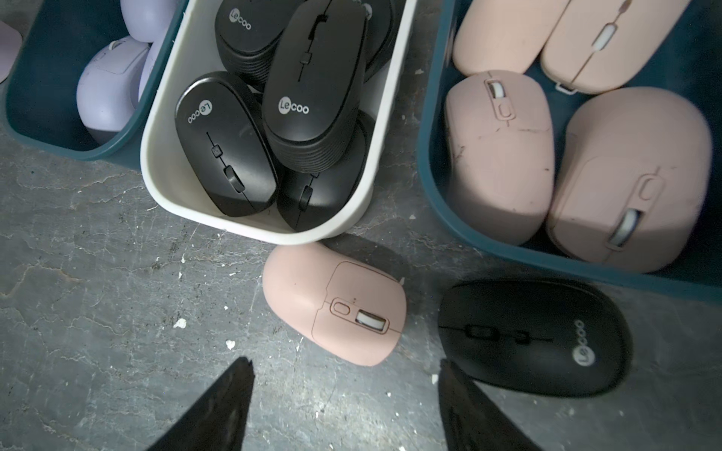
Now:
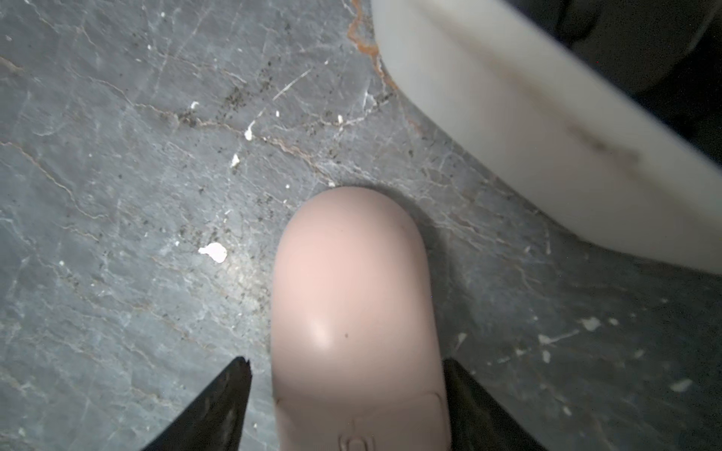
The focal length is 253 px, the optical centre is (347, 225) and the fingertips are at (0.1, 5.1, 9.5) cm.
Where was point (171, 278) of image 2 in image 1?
[163, 348]
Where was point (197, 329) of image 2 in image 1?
[181, 369]
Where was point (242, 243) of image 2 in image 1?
[192, 312]
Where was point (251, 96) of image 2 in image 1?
[180, 243]
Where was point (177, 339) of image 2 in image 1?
[173, 379]
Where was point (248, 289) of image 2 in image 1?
[200, 335]
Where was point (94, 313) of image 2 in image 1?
[131, 387]
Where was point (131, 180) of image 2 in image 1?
[137, 307]
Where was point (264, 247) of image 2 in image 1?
[202, 309]
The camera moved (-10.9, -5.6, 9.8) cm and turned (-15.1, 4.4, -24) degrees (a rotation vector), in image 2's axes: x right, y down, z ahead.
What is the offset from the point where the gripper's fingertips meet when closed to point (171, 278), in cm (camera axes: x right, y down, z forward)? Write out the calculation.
In image 1: (163, 348)
Lens distortion: small, but non-square pixels can throw off triangulation
Depth ≈ 11.6 cm
Right of the camera = (x - centre x) × depth / focal length = (171 - 347) × 11.6 / 253 = -8.1 cm
Down from the camera = (y - centre y) × depth / focal length = (278 - 225) × 11.6 / 253 = 2.4 cm
Offset = (right, down, depth) - fingertips = (-8.1, 2.4, 11.6) - (0.1, 5.1, 9.5) = (-8.2, -2.7, 2.1) cm
Between the fingers? no
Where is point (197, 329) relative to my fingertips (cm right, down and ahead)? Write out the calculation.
In image 1: (181, 369)
Lens distortion: small
Corrected for the turn = (181, 369) rotated by (15.1, -4.4, 24) degrees = (135, 219)
Disparity in y = 219 - 329 = -110 px
Pixels from centre = 219 - 225 = -6 px
Depth = (focal length × move down - pixels from centre × move ahead) / disparity = (253 × (-5.6) - (-6) × 9.8) / (-110) = (-1416.8 - (-58.8)) / (-110) = -1358 / (-110) = 12.3 cm
Right of the camera ≈ -7.2 cm
Down from the camera ≈ 4.7 cm
Offset = (right, down, depth) - fingertips = (-7.2, 4.7, 12.3) - (0.1, 5.1, 9.5) = (-7.3, -0.4, 2.8) cm
Between the fingers? no
